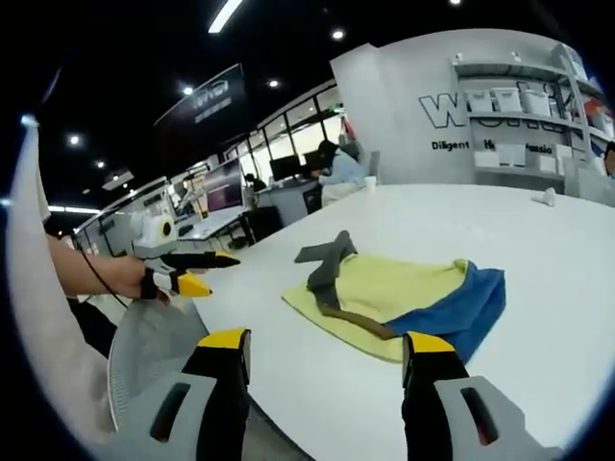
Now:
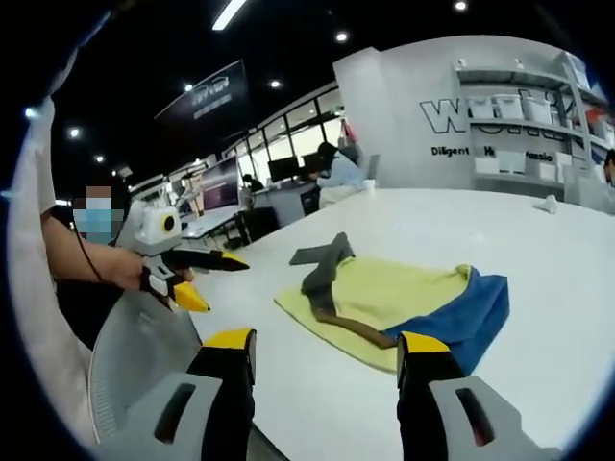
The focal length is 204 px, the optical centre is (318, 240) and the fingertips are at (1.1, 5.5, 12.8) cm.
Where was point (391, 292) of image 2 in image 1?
[392, 286]
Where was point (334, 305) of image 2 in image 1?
[338, 301]
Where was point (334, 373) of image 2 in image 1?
[340, 363]
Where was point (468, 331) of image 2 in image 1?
[465, 323]
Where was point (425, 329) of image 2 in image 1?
[424, 322]
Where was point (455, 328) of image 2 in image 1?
[453, 320]
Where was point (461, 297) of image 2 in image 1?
[459, 290]
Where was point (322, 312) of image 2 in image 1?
[327, 307]
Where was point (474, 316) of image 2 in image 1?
[471, 308]
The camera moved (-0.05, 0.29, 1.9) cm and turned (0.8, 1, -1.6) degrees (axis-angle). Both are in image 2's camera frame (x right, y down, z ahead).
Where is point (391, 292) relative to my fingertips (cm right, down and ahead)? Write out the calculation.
Same point in image 1: (392, 286)
Lens distortion: small
Without the rotation = (392, 286) rotated by (-0.8, -1, 1.6) degrees = (387, 291)
Shift in x = 387 - 391 = -4 px, too small to triangulate
Estimated depth ≈ 33.5 cm
Right of the camera ≈ 12.9 cm
Down from the camera ≈ 9.2 cm
From the fingertips = (right, down, depth) - fingertips = (12.9, 9.2, 33.5) - (1.1, 5.5, 12.8) = (11.8, 3.7, 20.7) cm
Would closing now pinch that exact spot? no
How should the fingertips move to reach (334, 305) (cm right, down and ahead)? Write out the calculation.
Same point in image 1: (338, 301)
Lens distortion: small
Without the rotation = (338, 301) rotated by (-0.8, -1, 1.6) degrees = (333, 305)
Shift in x = 333 - 334 = -1 px, too small to triangulate
Estimated depth ≈ 33.8 cm
Right of the camera ≈ 2.8 cm
Down from the camera ≈ 11.3 cm
From the fingertips = (right, down, depth) - fingertips = (2.8, 11.3, 33.8) - (1.1, 5.5, 12.8) = (1.7, 5.8, 21.0) cm
Would closing now pinch that exact spot? no
